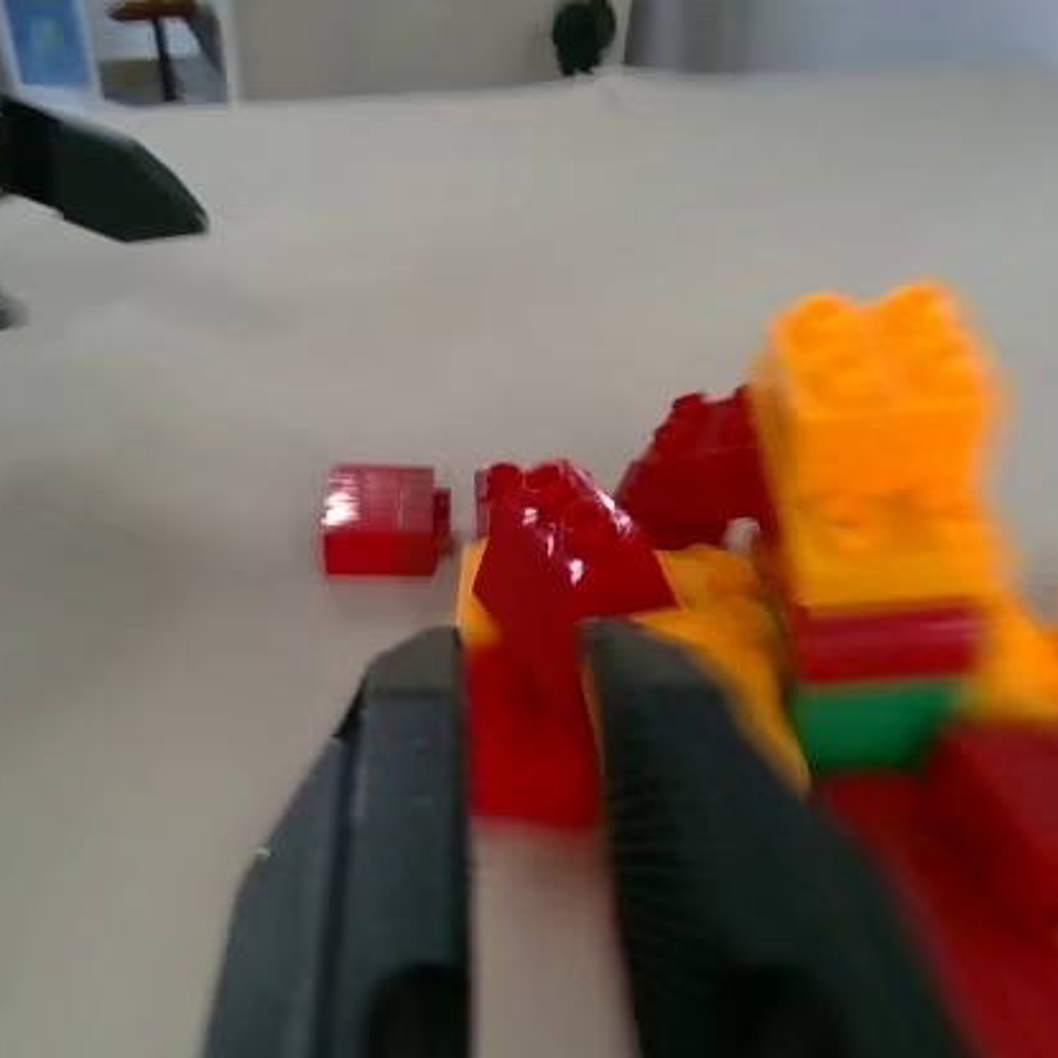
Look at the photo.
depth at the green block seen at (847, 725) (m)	0.17
